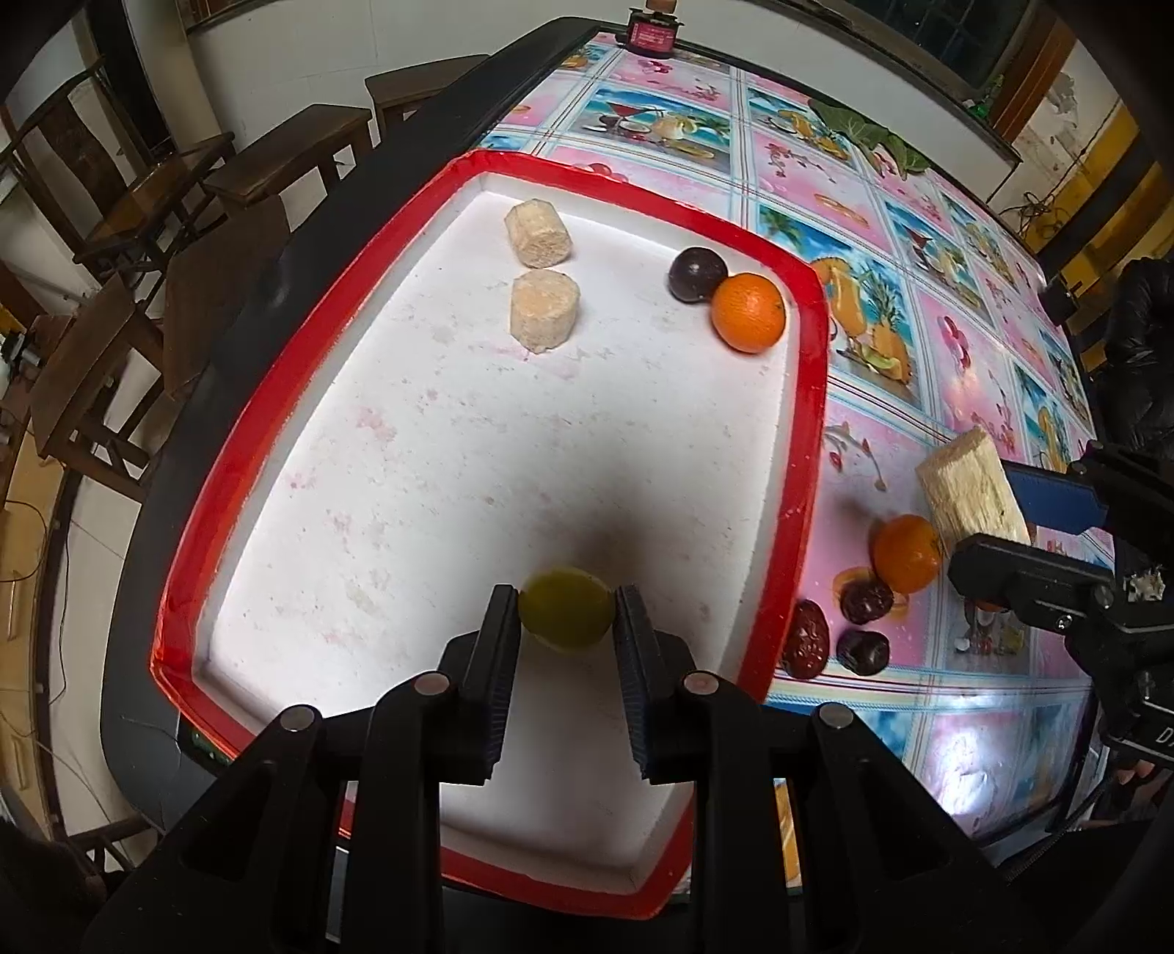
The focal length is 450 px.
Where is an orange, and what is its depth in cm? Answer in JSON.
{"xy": [748, 312], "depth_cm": 17.7}
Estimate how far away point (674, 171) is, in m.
0.253
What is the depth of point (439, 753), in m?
0.066
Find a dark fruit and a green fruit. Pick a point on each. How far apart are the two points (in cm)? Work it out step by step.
Dark fruit: pixel (698, 269), depth: about 18.6 cm
Green fruit: pixel (569, 607), depth: about 11.2 cm
Difference across the image: about 14.3 cm
Depth difference = 18.6 - 11.2 = 7.4 cm
Straight-line distance = sqrt(difference across the image^2 + depth difference^2) = sqrt(14.3^2 + 7.4^2) = 16.1 cm
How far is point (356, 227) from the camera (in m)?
0.208
